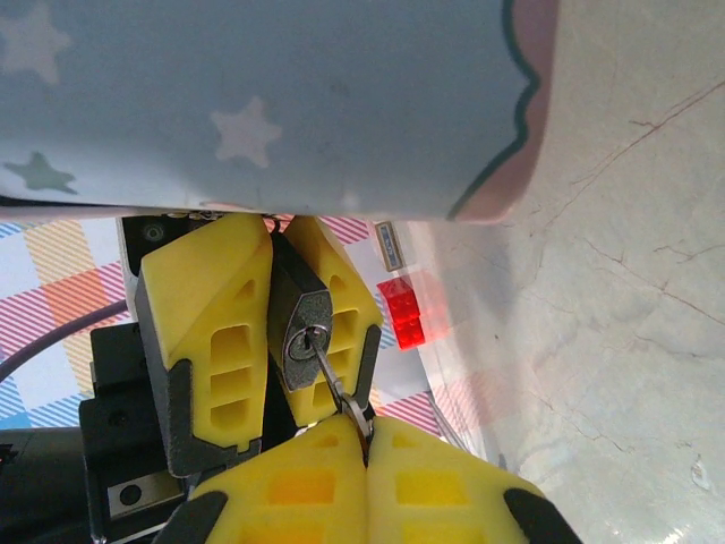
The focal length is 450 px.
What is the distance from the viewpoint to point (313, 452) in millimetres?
75

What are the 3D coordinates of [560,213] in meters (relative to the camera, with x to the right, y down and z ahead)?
(0.066, -0.019, 0.144)

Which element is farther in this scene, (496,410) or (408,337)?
(408,337)

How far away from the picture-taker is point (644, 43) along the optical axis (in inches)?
3.57

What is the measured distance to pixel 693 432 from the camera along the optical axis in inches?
4.51

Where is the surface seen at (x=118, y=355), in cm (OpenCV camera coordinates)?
(-8.1, 2.8, 15.0)

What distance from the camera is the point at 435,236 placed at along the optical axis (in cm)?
31.4

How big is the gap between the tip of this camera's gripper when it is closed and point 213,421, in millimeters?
44

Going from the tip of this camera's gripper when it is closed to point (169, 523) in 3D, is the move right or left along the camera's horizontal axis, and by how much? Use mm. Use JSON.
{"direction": "left", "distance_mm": 26}

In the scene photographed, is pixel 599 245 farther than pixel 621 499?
No

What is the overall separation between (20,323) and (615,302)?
80.5cm

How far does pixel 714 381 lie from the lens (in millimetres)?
102

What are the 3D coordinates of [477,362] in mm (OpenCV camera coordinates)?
(86, 63, 318)

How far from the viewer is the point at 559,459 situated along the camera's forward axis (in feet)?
0.716

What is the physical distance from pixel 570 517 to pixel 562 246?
0.163m

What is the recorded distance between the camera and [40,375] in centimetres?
67.8

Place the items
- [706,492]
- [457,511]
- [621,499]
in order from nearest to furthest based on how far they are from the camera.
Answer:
[457,511] < [706,492] < [621,499]

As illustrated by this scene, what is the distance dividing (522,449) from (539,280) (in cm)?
15.0

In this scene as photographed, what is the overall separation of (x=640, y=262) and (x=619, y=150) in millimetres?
29

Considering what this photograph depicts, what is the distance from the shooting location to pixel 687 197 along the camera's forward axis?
0.093 meters

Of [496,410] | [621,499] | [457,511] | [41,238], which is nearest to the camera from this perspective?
[457,511]

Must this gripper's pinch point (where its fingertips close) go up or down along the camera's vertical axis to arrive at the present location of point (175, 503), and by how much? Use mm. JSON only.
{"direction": "down", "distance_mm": 35}

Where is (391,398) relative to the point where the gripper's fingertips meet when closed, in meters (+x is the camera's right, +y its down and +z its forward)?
(0.053, 0.165, 0.620)

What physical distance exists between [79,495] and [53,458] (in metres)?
0.020

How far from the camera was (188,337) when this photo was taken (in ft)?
0.327

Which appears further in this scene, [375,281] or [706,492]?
[375,281]
